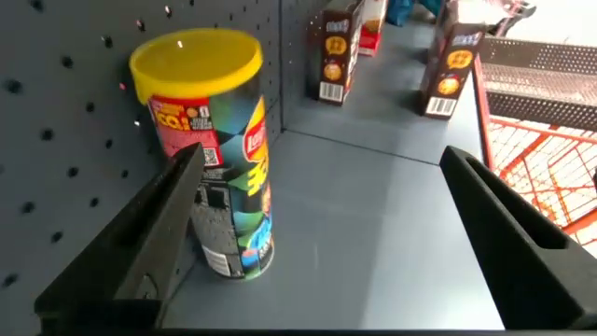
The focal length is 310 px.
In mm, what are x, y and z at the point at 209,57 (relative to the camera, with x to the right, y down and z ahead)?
(-48, -62, 164)

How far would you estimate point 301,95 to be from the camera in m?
0.481

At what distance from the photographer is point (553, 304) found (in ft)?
0.224

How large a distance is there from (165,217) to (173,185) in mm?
13

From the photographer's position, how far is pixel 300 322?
249mm

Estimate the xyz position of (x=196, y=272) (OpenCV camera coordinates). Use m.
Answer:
(-0.095, 0.093, 0.283)

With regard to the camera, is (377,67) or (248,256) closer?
(248,256)

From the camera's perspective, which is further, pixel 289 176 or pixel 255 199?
pixel 289 176

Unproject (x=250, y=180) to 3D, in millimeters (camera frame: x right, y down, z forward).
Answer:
(-32, 5, 203)

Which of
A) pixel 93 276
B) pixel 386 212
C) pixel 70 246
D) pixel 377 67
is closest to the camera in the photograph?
pixel 93 276

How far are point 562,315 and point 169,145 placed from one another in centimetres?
18.0

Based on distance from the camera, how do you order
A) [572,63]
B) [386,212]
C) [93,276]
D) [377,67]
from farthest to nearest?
[572,63]
[377,67]
[386,212]
[93,276]

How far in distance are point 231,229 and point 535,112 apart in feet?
2.687

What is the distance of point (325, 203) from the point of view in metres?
0.338

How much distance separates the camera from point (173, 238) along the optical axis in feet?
0.305

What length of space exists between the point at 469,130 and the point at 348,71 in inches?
8.35

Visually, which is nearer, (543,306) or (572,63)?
(543,306)

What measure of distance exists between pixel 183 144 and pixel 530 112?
850mm

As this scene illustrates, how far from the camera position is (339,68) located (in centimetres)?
47.2

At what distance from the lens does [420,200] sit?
0.352m

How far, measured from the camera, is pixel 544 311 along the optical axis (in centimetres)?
7.1

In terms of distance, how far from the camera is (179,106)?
15.3 centimetres

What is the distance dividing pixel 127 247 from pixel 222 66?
4.37 inches
